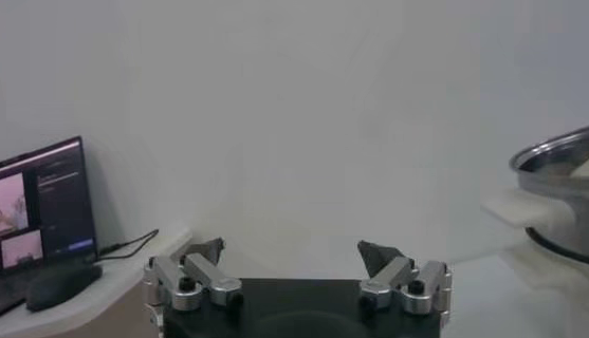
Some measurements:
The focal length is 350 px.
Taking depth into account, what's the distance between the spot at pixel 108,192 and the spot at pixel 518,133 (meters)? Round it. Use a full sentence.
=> The real-world distance between the spot at pixel 108,192 and the spot at pixel 518,133 is approximately 0.83 m.
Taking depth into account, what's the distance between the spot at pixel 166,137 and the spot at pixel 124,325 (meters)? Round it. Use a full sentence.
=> The real-world distance between the spot at pixel 166,137 and the spot at pixel 124,325 is approximately 0.44 m.
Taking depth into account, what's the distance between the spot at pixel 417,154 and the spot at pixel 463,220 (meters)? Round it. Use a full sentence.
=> The real-world distance between the spot at pixel 417,154 and the spot at pixel 463,220 is approximately 0.15 m.
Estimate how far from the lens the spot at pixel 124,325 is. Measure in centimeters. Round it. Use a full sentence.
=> Measured from the camera, the spot at pixel 124,325 is 77 cm away.
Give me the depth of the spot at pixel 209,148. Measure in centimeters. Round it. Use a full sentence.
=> In camera coordinates, the spot at pixel 209,148 has a depth of 71 cm.
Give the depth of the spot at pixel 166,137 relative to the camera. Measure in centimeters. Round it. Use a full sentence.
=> From the lens, the spot at pixel 166,137 is about 72 cm away.
